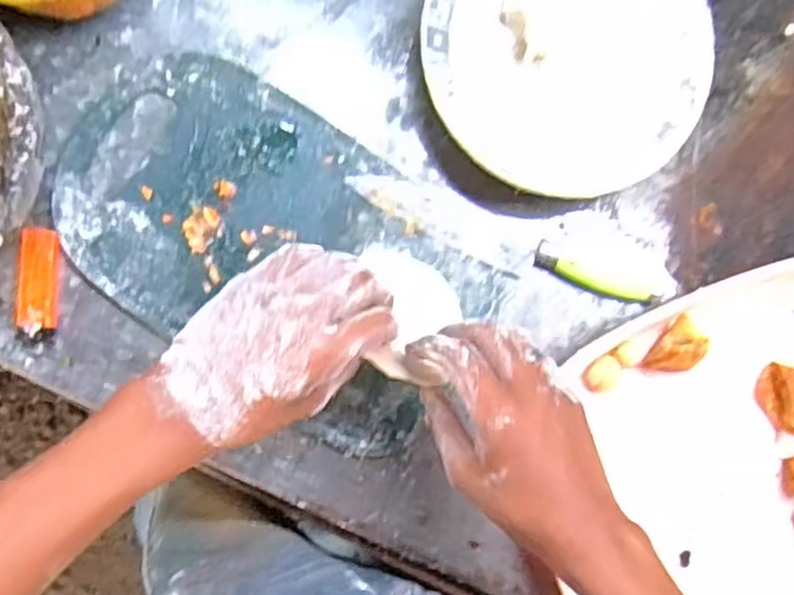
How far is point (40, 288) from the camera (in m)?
0.479
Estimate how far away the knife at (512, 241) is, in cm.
52.5
